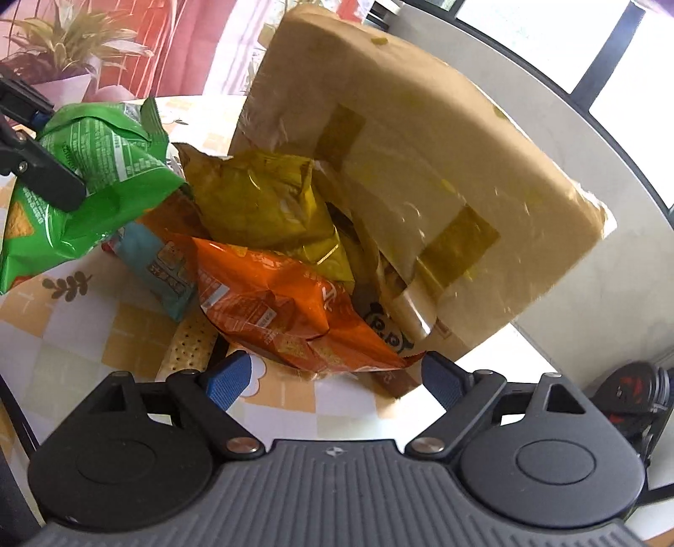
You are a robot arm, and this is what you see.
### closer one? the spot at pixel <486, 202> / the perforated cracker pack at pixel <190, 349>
spot at pixel <486, 202>

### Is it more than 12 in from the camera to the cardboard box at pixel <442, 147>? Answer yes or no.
No.

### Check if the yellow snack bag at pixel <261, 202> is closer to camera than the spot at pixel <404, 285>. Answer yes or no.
Yes.

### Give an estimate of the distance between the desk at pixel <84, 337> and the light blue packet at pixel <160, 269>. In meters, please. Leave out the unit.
0.081

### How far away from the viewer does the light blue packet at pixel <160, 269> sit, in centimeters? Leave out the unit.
20.0

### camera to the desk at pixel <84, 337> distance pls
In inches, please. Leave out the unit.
6.8

